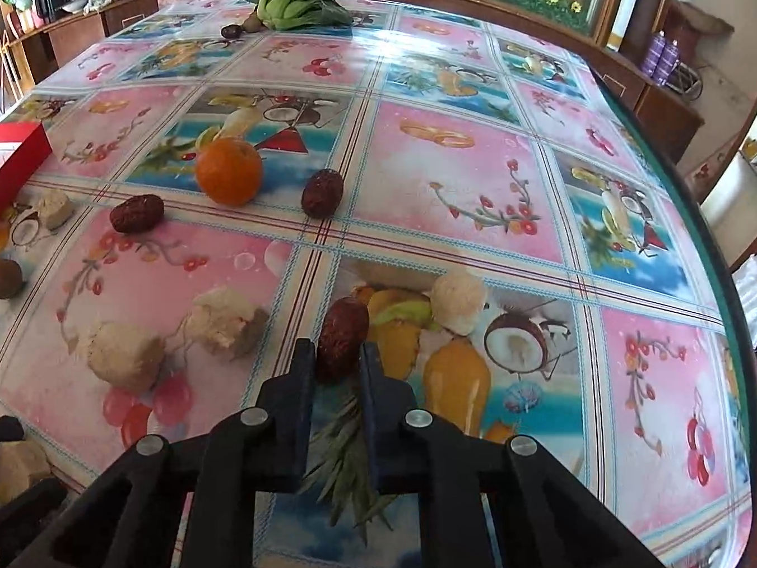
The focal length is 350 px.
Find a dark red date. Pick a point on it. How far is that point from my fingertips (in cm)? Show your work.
Where the fingertips would meet: at (339, 358), depth ≈ 12.9 cm
Dark red date: at (343, 336), depth ≈ 12.2 cm
Forward = object depth - fingertip depth = 12.2 - 12.9 = -0.7 cm
Right of the fingertips ≈ 0.1 cm
Down from the fingertips ≈ -1.0 cm
Distance = sqrt(forward^2 + right^2 + down^2) = sqrt((-0.7)^2 + 0.1^2 + (-1.0)^2) = 1.2 cm
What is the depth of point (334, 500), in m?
0.10
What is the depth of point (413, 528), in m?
0.09
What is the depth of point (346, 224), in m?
0.17
